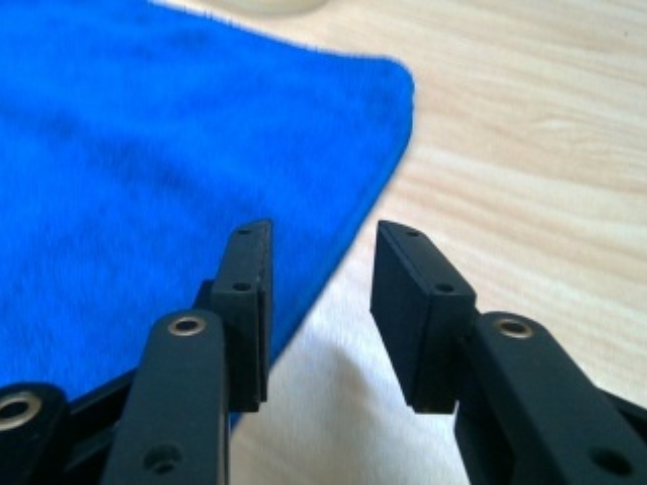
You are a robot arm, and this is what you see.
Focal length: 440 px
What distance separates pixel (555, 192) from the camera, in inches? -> approximately 6.6 in
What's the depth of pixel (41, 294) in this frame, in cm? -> approximately 12.3 cm
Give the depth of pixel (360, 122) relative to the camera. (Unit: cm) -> approximately 18.1 cm
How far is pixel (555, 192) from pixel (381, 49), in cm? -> approximately 10.5 cm
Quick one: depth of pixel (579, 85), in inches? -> approximately 8.3 in
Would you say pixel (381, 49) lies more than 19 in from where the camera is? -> no
